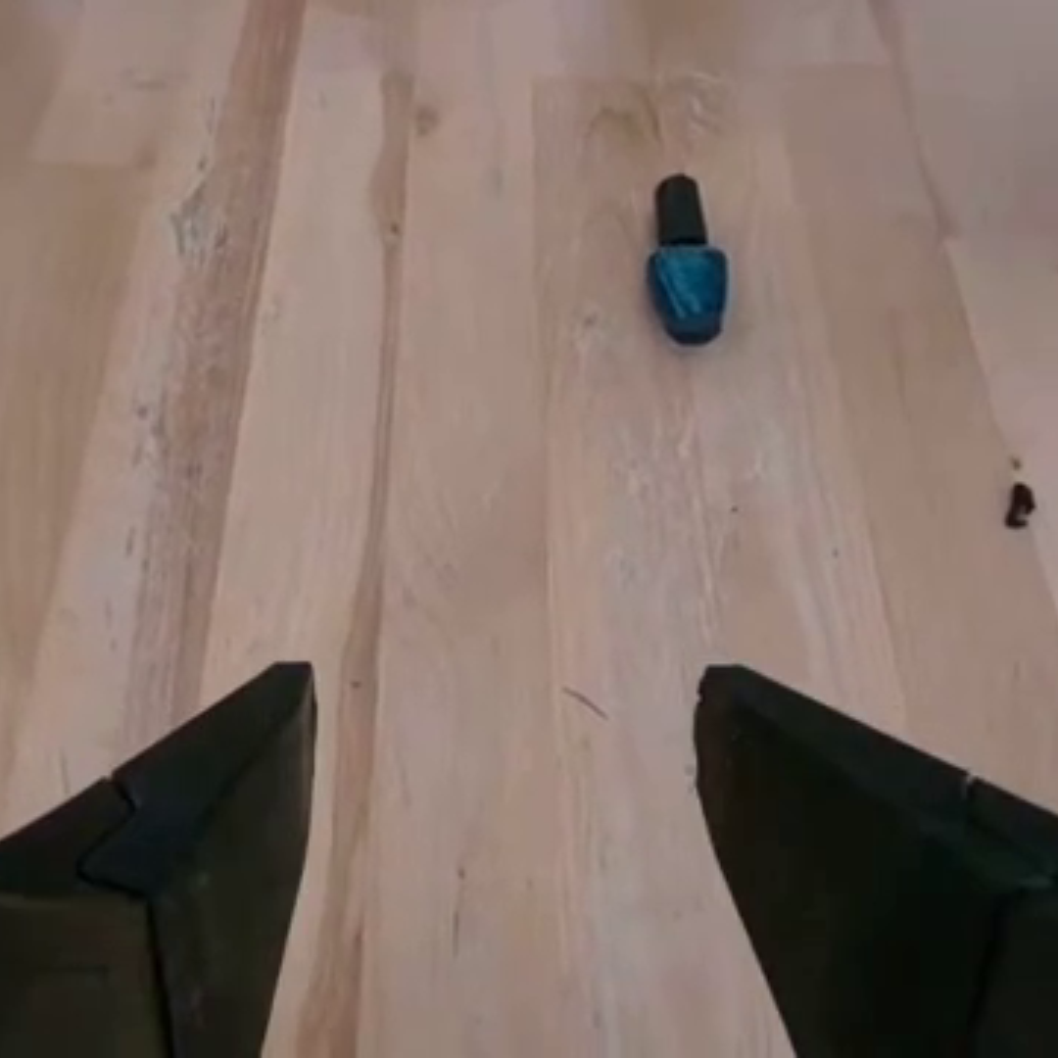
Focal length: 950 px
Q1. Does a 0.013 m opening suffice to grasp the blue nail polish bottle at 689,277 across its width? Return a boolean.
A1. false

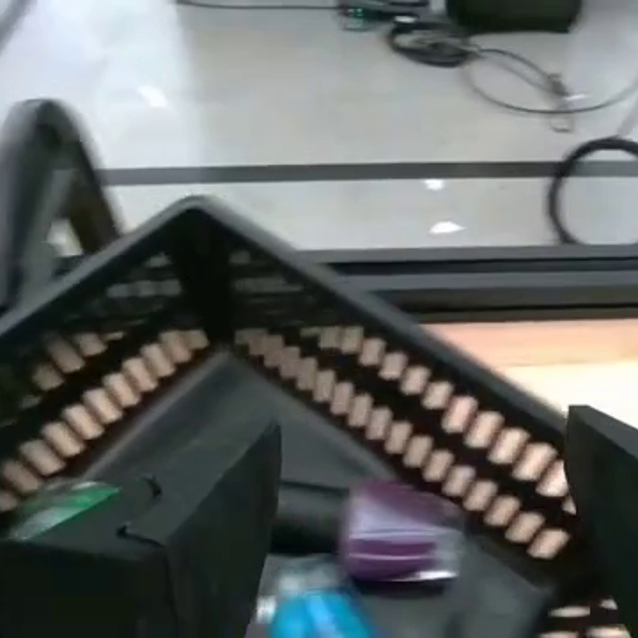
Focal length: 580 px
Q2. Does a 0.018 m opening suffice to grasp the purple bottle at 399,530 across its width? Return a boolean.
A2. false

